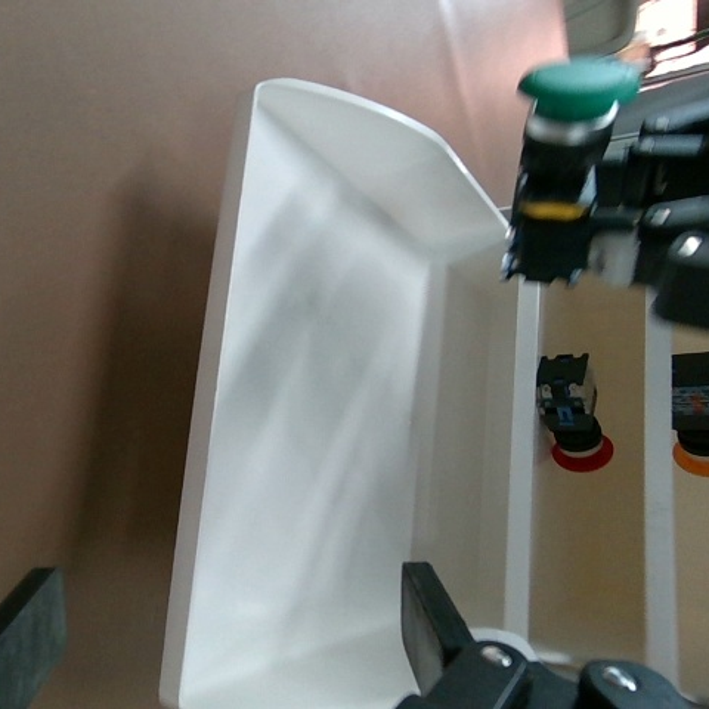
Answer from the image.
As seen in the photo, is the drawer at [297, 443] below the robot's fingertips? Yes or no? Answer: No.
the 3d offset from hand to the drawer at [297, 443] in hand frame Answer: 0.023 metres to the right, 0.010 metres up, 0.124 metres forward.
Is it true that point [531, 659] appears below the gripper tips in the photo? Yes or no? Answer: Yes.
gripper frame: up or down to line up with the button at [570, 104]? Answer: Up.
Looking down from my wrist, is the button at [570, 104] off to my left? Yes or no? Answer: No.
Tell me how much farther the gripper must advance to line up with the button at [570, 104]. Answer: 0.052 metres.
